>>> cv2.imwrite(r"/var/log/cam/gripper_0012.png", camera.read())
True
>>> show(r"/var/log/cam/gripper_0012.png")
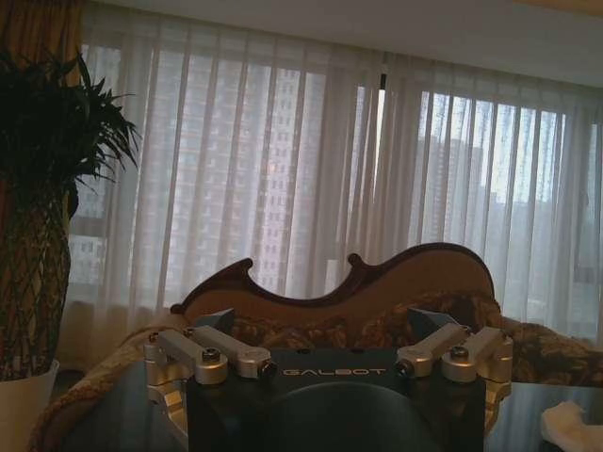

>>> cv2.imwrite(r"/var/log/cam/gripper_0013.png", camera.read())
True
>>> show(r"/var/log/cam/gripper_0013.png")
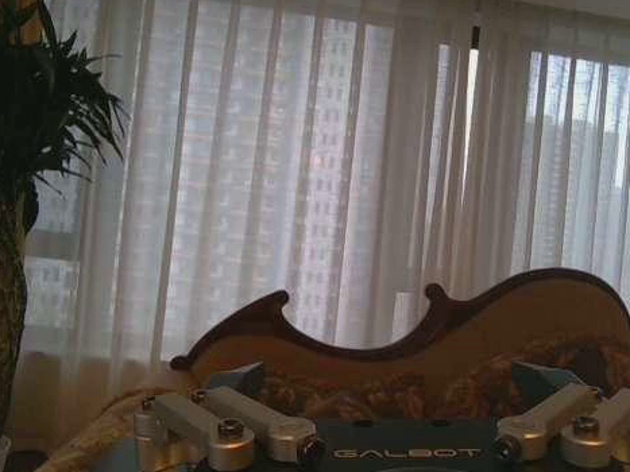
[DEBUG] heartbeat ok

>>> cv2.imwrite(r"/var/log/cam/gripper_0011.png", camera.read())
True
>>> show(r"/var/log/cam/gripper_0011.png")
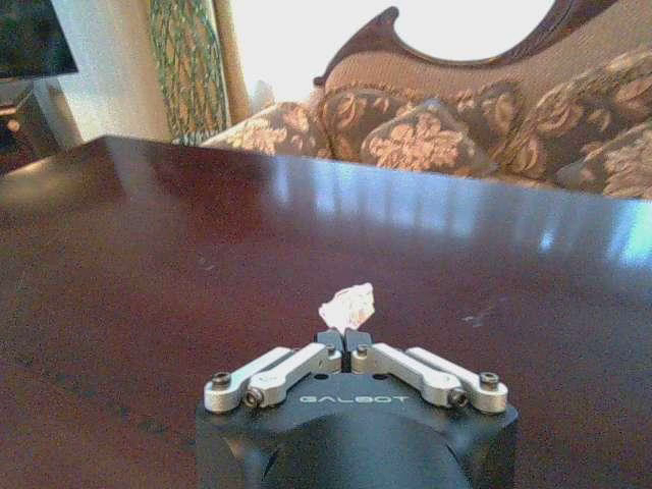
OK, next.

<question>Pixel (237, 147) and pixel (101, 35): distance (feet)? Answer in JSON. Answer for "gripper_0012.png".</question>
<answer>{"estimate_ft": 3.7}</answer>
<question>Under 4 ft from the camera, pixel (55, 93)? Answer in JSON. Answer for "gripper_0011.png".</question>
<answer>{"estimate": false}</answer>
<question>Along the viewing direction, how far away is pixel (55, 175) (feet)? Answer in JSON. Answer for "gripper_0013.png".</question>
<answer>{"estimate_ft": 8.0}</answer>
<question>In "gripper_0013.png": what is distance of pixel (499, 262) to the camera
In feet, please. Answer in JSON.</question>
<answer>{"estimate_ft": 8.3}</answer>
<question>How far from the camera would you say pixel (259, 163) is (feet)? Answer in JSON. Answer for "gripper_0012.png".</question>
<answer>{"estimate_ft": 8.1}</answer>
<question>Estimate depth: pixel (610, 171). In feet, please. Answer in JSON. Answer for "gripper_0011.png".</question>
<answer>{"estimate_ft": 3.4}</answer>
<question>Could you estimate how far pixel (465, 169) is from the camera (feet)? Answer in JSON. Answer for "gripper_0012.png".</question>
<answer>{"estimate_ft": 8.8}</answer>
